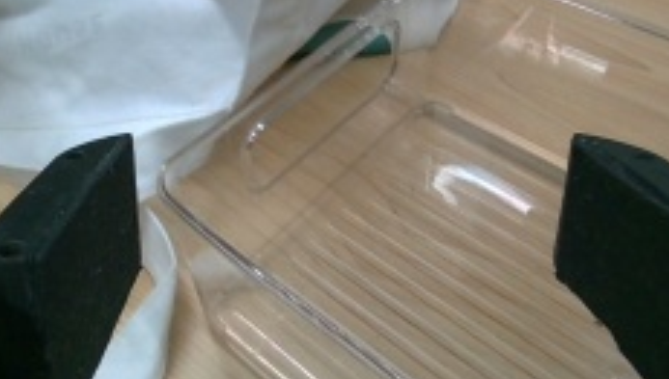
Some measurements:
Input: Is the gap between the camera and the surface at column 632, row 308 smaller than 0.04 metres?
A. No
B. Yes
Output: A
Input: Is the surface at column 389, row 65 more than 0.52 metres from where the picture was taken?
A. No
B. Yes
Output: A
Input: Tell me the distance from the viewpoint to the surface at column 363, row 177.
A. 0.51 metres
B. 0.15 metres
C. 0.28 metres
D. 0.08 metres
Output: C
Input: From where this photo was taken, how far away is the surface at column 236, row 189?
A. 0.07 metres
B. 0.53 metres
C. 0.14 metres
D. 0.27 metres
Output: D
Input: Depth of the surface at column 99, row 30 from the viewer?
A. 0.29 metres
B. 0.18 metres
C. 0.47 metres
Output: A
